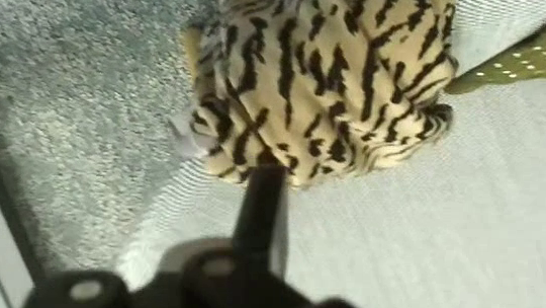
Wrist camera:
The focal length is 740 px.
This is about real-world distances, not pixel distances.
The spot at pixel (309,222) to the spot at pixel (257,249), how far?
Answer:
Close to 50.3 cm.
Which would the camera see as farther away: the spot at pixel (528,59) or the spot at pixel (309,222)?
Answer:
The more distant is the spot at pixel (309,222).
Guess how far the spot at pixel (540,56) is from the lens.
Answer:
35.5 cm or so.
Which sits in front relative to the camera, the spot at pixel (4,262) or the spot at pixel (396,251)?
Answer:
The spot at pixel (396,251), by the look of it.
